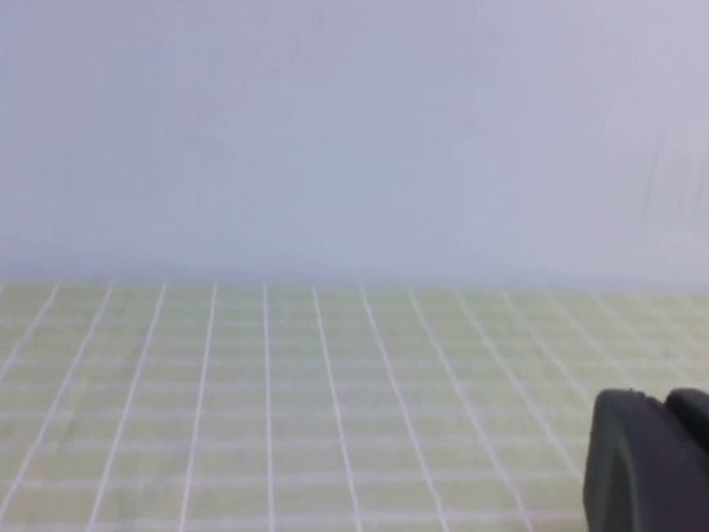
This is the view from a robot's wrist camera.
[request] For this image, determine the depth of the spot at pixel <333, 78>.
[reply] 72.3 cm
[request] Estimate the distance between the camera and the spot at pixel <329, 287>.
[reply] 79.8 cm
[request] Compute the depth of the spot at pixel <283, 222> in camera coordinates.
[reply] 77.4 cm
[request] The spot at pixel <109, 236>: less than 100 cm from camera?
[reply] Yes
